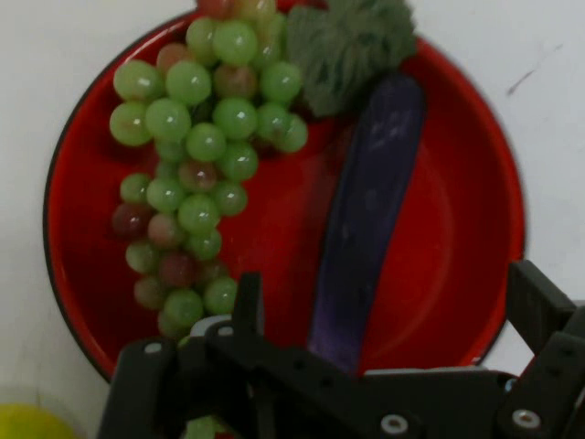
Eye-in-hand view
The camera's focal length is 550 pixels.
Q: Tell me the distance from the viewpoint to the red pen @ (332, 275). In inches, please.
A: not in this picture
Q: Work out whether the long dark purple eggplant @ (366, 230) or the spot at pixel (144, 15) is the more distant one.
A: the spot at pixel (144, 15)
